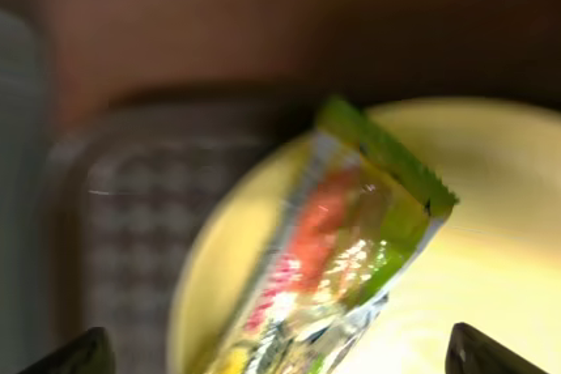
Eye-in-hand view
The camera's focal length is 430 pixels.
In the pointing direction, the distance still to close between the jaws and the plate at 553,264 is 2 inches.
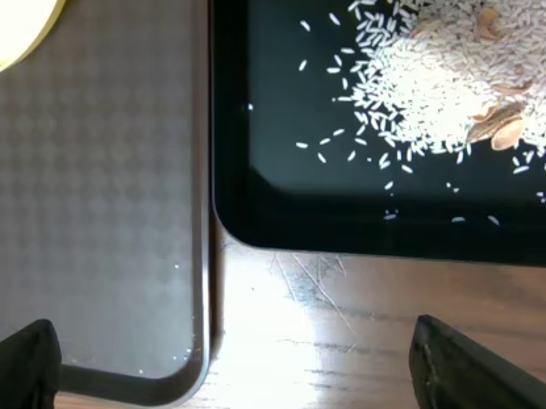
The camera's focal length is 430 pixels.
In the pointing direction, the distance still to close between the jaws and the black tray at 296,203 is 6 inches.
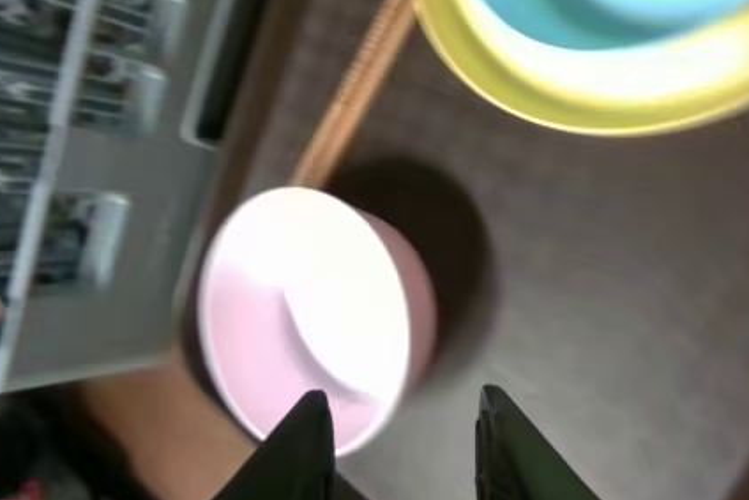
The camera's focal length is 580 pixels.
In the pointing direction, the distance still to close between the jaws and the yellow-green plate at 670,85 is 6 inches.
